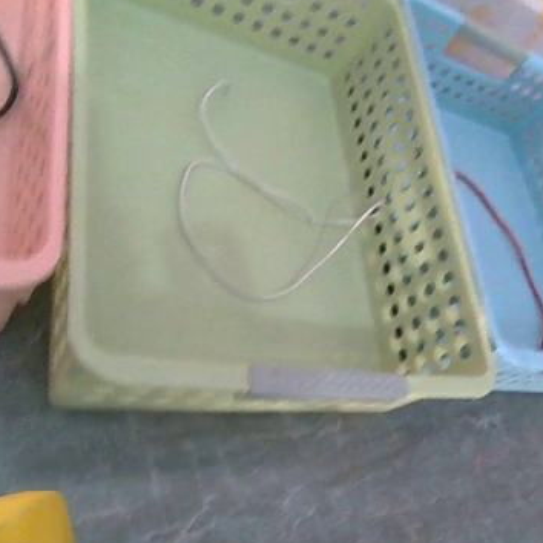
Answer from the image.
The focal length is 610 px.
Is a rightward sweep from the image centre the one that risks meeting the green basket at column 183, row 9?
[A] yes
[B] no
B
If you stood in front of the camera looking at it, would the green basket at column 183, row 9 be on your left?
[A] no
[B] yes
A
